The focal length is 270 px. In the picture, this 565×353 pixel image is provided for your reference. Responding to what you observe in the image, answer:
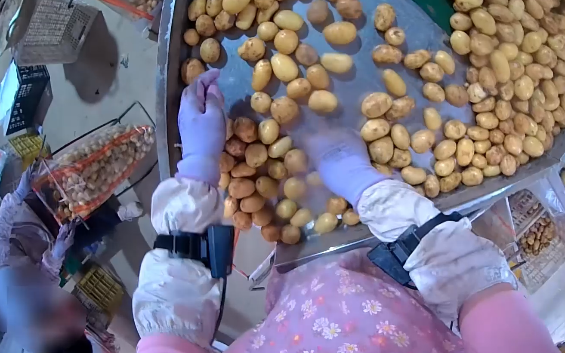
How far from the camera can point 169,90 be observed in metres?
0.406

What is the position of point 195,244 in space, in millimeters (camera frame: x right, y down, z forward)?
(-114, 84, 318)

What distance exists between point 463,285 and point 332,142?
27.2cm

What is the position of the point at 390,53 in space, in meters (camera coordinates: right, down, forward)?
(0.169, -0.207, 0.376)

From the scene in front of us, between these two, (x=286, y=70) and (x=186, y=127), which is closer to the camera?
(x=186, y=127)

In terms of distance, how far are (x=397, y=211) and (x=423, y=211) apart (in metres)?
0.035

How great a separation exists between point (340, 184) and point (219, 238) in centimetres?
18.2

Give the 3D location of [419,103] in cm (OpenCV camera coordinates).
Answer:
(24.6, -14.0, 42.7)

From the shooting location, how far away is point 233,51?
43.8cm

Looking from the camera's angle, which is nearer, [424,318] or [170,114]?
[424,318]

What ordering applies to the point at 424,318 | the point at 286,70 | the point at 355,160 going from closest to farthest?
the point at 424,318, the point at 355,160, the point at 286,70

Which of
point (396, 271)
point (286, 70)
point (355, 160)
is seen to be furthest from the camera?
point (286, 70)

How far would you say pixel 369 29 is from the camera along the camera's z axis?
0.391 m

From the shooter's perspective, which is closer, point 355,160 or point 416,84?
point 355,160

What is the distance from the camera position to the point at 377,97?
0.405 metres

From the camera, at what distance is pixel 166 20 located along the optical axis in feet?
1.169

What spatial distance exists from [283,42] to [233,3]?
0.361 ft

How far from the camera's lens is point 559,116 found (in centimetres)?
32.7

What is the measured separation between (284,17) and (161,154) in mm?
312

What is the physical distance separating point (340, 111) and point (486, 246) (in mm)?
323

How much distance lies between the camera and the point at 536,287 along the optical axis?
0.756 m

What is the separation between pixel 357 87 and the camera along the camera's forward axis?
433mm

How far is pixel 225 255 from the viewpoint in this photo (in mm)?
326
